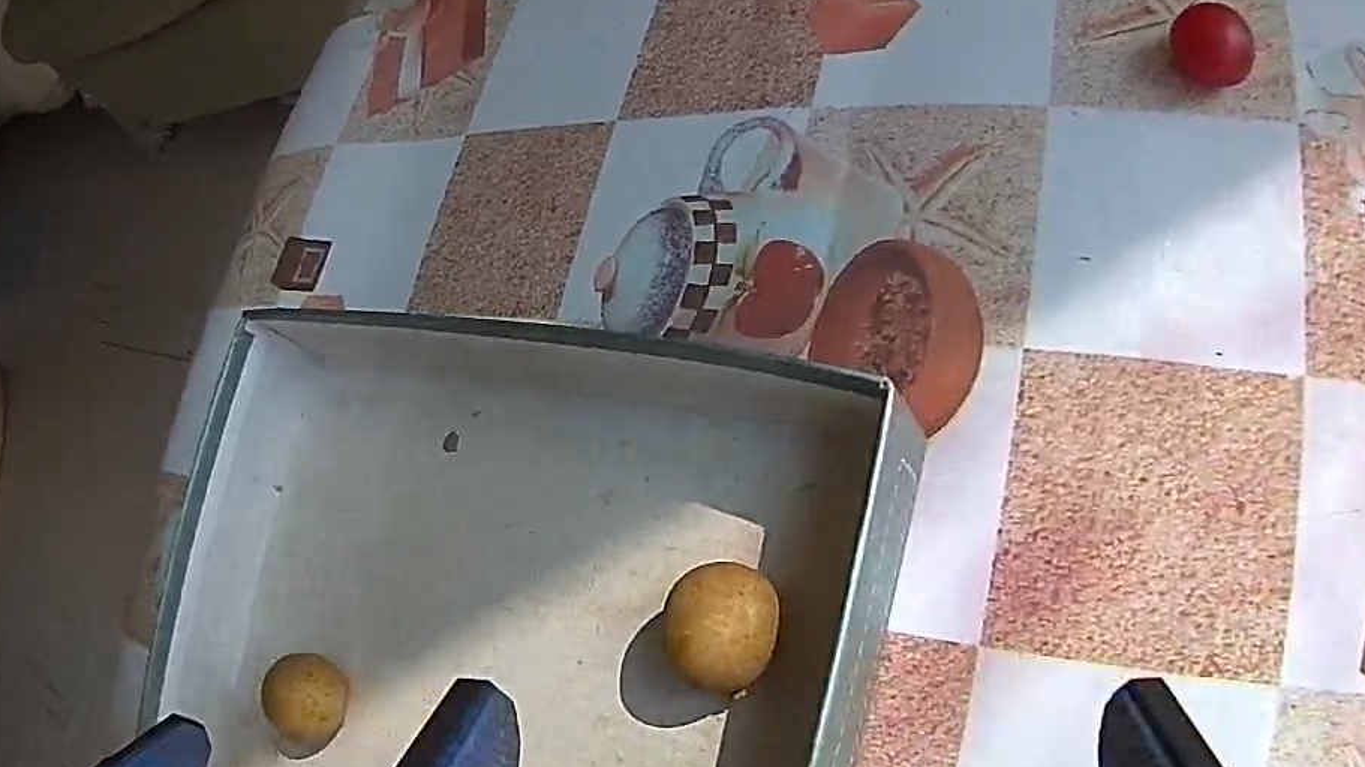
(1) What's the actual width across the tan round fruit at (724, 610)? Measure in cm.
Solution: around 2.3cm
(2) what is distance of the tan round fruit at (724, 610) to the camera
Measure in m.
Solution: around 0.181m
